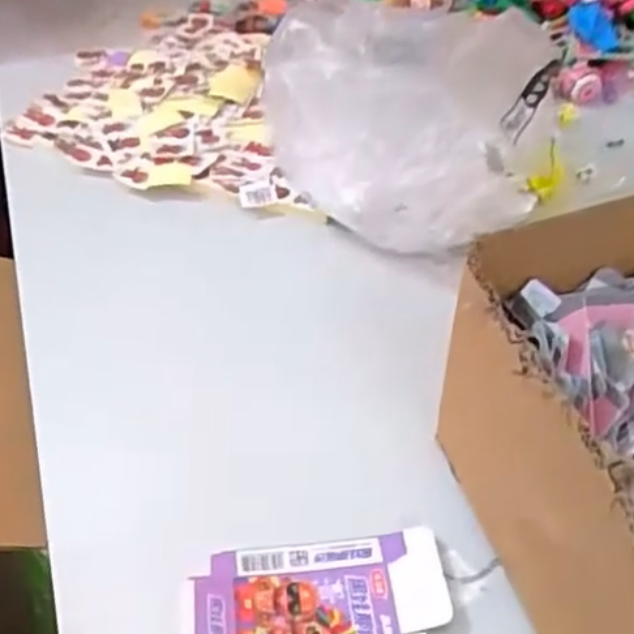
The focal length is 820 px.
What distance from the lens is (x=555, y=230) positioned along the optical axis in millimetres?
463

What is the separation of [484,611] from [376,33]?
1.768 feet

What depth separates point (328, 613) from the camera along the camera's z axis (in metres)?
0.46

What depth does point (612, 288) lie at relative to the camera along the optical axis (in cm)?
49.9

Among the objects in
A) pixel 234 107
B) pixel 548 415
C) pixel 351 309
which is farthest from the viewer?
pixel 234 107

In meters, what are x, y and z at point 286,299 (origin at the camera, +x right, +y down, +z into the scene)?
(-0.029, -0.016, 0.768)

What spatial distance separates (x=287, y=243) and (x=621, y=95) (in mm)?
430

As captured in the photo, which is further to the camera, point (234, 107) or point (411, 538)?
point (234, 107)

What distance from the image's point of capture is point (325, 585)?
46.9cm

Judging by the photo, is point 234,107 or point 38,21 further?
point 38,21

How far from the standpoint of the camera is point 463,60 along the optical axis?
696 mm

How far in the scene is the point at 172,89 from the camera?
2.811 ft

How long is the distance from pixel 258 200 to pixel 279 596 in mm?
386

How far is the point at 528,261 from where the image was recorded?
0.47m

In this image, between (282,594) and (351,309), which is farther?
(351,309)

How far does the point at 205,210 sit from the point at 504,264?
35.9 cm

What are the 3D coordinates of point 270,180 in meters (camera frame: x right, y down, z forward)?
(-0.042, -0.122, 0.739)

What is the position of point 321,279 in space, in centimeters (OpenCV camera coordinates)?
(0.4, -3.3, 74.2)

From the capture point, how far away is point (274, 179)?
0.74 m

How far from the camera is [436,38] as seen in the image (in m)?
0.77

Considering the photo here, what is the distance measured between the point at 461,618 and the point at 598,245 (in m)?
0.23

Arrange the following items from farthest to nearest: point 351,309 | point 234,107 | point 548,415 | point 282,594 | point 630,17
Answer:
point 630,17
point 234,107
point 351,309
point 282,594
point 548,415

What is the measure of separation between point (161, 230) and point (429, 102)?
27.1 centimetres
